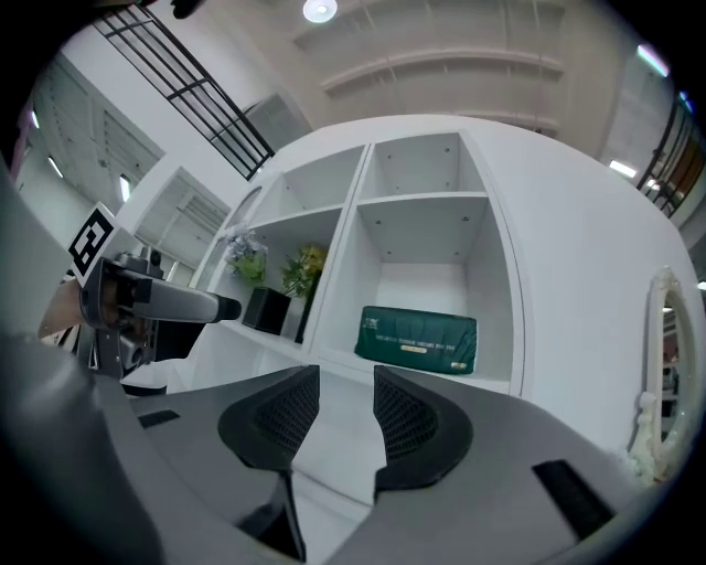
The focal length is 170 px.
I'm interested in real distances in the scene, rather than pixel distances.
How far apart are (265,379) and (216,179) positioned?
2388mm

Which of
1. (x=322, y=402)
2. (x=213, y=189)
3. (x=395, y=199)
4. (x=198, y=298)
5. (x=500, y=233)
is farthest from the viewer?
(x=213, y=189)

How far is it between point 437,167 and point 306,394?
678mm

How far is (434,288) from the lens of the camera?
45.0 centimetres

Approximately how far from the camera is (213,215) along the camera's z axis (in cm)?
211.2

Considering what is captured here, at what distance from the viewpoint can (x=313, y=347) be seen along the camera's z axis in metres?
0.247

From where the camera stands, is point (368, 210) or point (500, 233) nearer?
point (500, 233)

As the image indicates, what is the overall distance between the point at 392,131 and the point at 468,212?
101.5 cm

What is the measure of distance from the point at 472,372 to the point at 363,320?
162 mm

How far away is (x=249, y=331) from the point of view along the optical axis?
32.6 centimetres

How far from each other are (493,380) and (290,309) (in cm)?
56.3

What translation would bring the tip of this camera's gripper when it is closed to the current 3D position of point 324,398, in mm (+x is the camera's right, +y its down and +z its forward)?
(-75, 304, 333)

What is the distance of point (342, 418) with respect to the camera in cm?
39.5

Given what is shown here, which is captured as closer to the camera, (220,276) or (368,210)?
(368,210)

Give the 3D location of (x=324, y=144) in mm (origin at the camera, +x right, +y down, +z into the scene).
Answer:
(-223, -1122, 1132)

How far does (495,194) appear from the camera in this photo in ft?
0.736

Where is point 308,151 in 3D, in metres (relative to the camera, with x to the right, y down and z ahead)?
(-0.371, -1.093, 1.180)

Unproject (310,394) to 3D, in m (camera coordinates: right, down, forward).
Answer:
(-0.026, 0.072, 0.092)

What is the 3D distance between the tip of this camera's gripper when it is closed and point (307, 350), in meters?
0.167

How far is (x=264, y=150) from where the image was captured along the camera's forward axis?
6.976ft

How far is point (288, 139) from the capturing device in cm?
261.6

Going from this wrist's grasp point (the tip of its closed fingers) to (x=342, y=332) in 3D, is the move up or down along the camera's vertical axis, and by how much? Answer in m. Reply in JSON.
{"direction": "down", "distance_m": 0.044}

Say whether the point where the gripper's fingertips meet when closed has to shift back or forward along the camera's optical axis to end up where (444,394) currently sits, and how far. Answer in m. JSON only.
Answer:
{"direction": "back", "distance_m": 0.050}

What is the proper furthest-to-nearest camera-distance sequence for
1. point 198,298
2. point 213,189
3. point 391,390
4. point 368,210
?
1. point 213,189
2. point 368,210
3. point 198,298
4. point 391,390

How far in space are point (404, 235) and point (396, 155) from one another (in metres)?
0.317

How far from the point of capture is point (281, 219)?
17.65 inches

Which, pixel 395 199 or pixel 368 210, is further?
pixel 368 210
